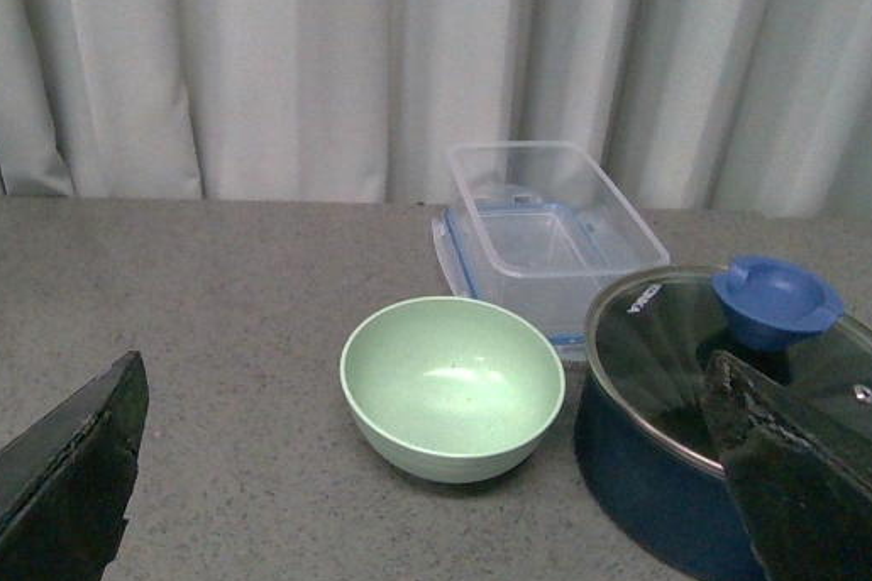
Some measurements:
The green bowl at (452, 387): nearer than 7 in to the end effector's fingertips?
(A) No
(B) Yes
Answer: (A) No
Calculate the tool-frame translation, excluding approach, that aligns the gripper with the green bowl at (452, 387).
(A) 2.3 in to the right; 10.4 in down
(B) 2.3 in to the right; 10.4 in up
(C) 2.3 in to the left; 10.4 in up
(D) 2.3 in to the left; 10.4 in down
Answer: (A) 2.3 in to the right; 10.4 in down
